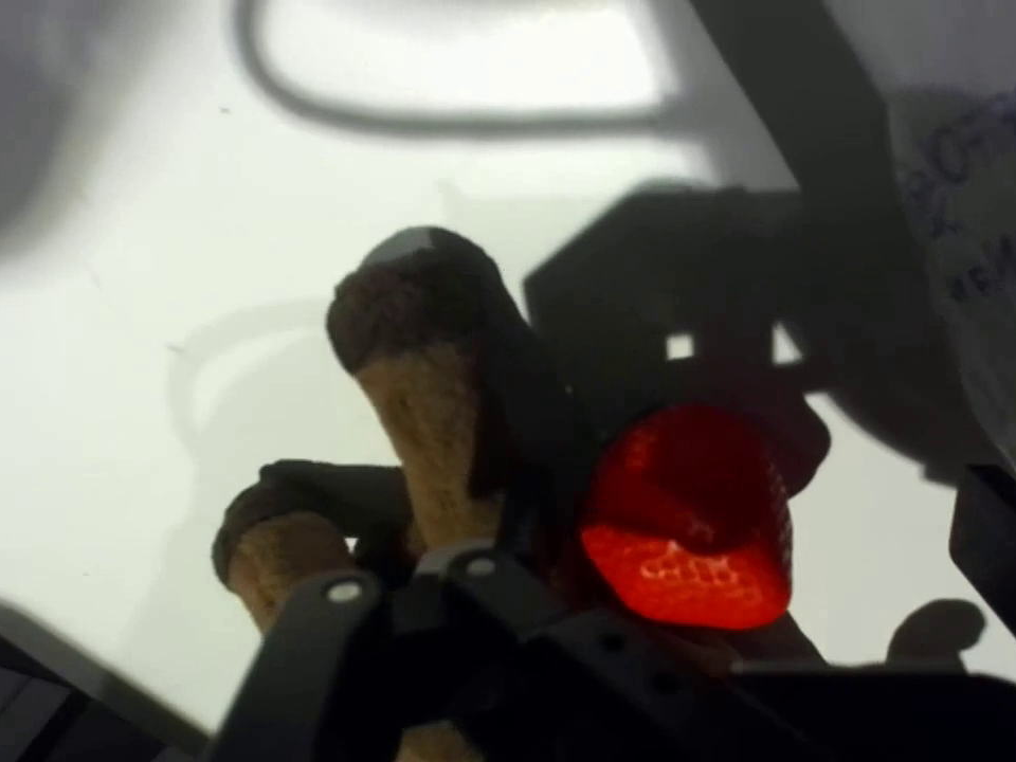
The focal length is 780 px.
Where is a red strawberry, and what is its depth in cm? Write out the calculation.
Position in the image: (685, 522)
Edges: (685, 405), (685, 624)
Span in pixels = 624 - 405 = 219 px
Physical span ≈ 4.3 cm
Distance = focal length * physical span / span in pixels = 780 * 4.3 / 219 = 15.3 cm
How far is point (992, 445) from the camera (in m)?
0.169
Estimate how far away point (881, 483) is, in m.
0.180
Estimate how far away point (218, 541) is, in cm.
19.7
